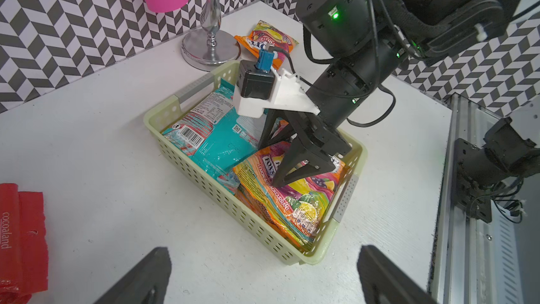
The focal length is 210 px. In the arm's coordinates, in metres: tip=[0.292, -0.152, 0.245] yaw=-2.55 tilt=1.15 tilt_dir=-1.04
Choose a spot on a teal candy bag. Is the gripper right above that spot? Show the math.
Teal candy bag: at (220, 141)
Where the gripper would land: (226, 291)
Error right in the picture ≈ -0.023 m
Error up in the picture ≈ 0.173 m
Picture right, in the arm's axes = (cos(yaw), sin(yaw)) = (cos(-2.55), sin(-2.55)) = (-0.830, -0.558)
Picture up, in the arm's axes = (-sin(yaw), cos(yaw)) = (0.558, -0.830)
Move = error right * picture right + error up * picture up = -0.023 * (-0.830, -0.558) + 0.173 * (0.558, -0.830) = (0.116, -0.131) m
New position = tip + move = (0.292, -0.152) + (0.116, -0.131) = (0.408, -0.283) m
Length of the move = sqrt(0.116^2 + (-0.131)^2) = 0.175 m
Lined up (within 0.02 m)? 0.175 >= 0.02, so no
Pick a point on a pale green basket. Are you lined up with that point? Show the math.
Pale green basket: at (228, 200)
Where the gripper would land: (226, 291)
Error right in the picture ≈ -0.005 m
Error up in the picture ≈ 0.090 m
Picture right, in the arm's axes = (cos(yaw), sin(yaw)) = (cos(-2.55), sin(-2.55)) = (-0.830, -0.558)
Picture up, in the arm's axes = (-sin(yaw), cos(yaw)) = (0.558, -0.830)
Move = error right * picture right + error up * picture up = -0.005 * (-0.830, -0.558) + 0.090 * (0.558, -0.830) = (0.054, -0.072) m
New position = tip + move = (0.292, -0.152) + (0.054, -0.072) = (0.346, -0.224) m
Length of the move = sqrt(0.054^2 + (-0.072)^2) = 0.090 m
Lined up (within 0.02 m)? 0.090 >= 0.02, so no
